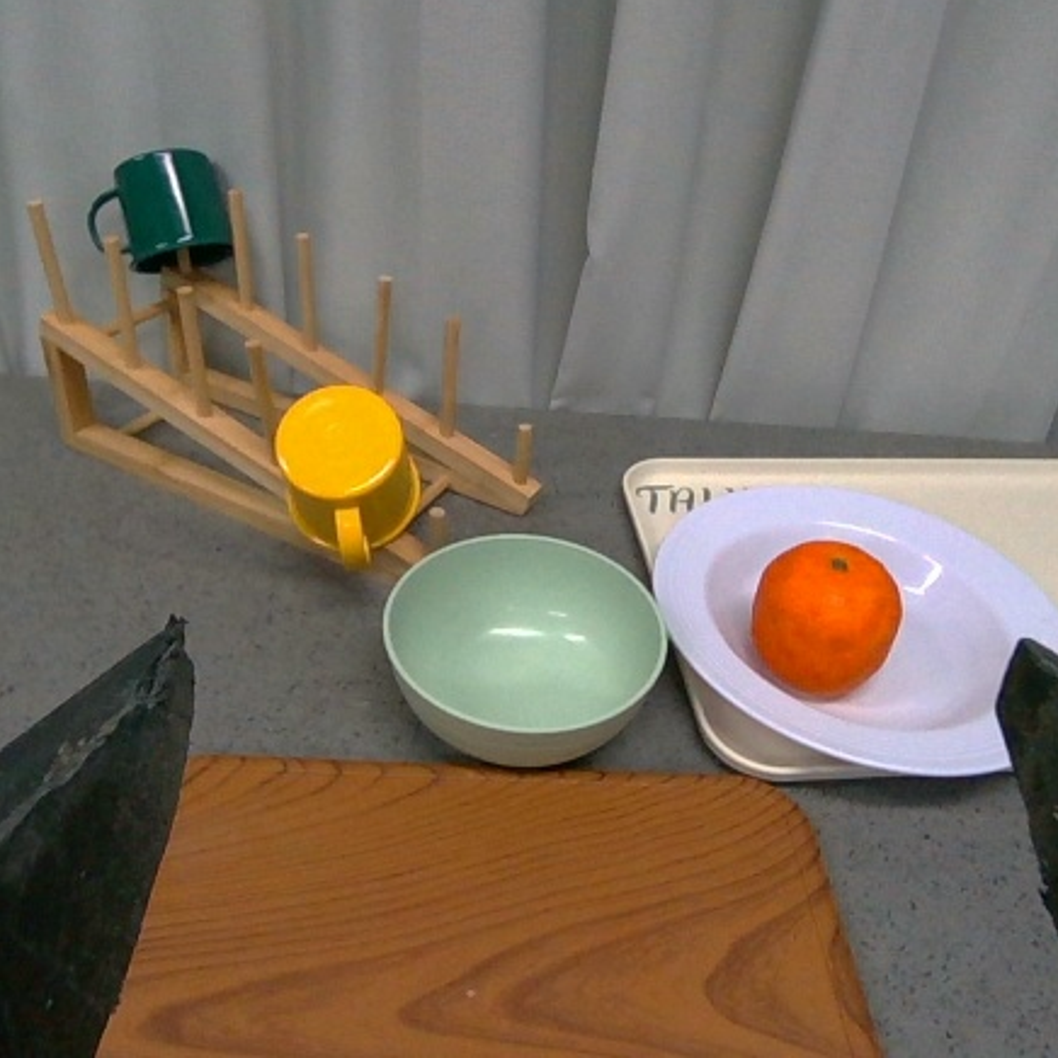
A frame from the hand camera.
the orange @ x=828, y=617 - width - 7.1 cm
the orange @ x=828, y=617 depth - 46.7 cm
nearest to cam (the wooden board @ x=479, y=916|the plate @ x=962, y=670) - the wooden board
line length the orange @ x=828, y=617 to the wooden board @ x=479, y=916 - 21.6 cm
